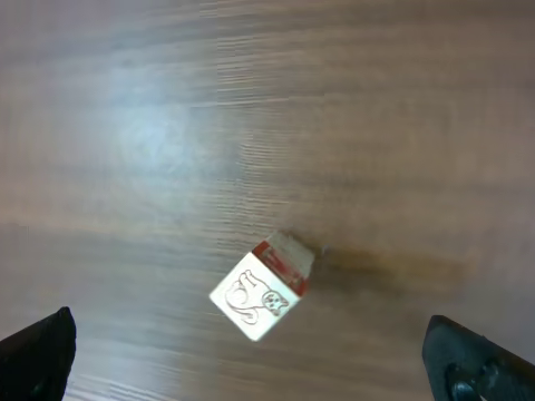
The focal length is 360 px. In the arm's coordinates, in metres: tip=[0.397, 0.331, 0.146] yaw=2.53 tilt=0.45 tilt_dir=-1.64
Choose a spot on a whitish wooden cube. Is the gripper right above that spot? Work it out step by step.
Whitish wooden cube: at (261, 289)
Spot straight below the gripper: (290, 265)
Offset right in the image ≈ -0.011 m
Offset up in the image ≈ -0.007 m
Image right, in the arm's axes = (cos(yaw), sin(yaw)) = (cos(2.53), sin(2.53)) = (-0.819, 0.574)
Image up, in the arm's axes = (-sin(yaw), cos(yaw)) = (-0.574, -0.819)
Move = offset right · image right + offset up · image up = -0.011 · (-0.819, 0.574) + (-0.007) · (-0.574, -0.819) = (0.013, -0.001) m
Goal = tip + move = (0.397, 0.331) + (0.013, -0.001) = (0.410, 0.330) m
Length of the move = √(0.013² + (-0.001)²) = 0.013 m
Lined up (within 0.02 m)? 0.013 < 0.02, so yes
